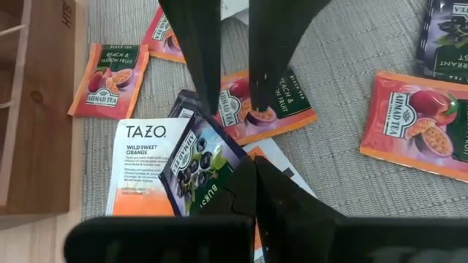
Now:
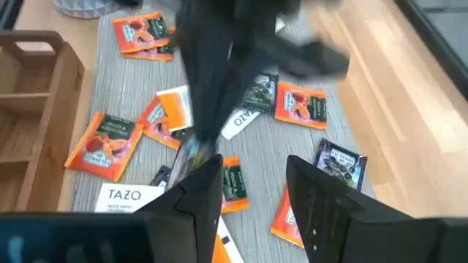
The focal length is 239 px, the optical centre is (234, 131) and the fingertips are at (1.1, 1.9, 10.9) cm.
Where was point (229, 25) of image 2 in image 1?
out of view
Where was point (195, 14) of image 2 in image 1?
out of view
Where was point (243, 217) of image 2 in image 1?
[309, 138]
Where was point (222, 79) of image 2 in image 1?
out of view
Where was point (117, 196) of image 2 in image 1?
[137, 133]
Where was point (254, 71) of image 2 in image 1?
out of view
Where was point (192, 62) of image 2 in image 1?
out of view
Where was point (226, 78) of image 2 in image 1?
out of view
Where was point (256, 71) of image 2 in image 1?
out of view
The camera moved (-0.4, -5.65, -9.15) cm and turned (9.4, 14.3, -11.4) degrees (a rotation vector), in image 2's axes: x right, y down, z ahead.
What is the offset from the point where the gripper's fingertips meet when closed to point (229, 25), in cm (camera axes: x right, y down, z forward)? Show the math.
Match in image 1: out of view, so can't triangulate
Depth ≈ 13.8 cm
Right of the camera = (x - centre x) · depth / focal length = (229 - 234) · 13.8 / 239 = -0.3 cm
Down from the camera = (y - centre y) · depth / focal length = (25 - 131) · 13.8 / 239 = -6.1 cm
Offset = (right, down, depth) - fingertips = (-0.3, -6.1, 13.8) - (1.1, 1.9, 10.9) = (-1.4, -8.0, 2.9) cm
Between the fingers? no
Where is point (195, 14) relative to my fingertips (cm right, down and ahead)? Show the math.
Match in image 1: out of view, so can't triangulate
Depth ≈ 12.9 cm
Right of the camera = (x - centre x) · depth / focal length = (195 - 234) · 12.9 / 239 = -2.1 cm
Down from the camera = (y - centre y) · depth / focal length = (14 - 131) · 12.9 / 239 = -6.3 cm
Offset = (right, down, depth) - fingertips = (-2.1, -6.3, 12.9) - (1.1, 1.9, 10.9) = (-3.2, -8.2, 2.0) cm
Between the fingers? no
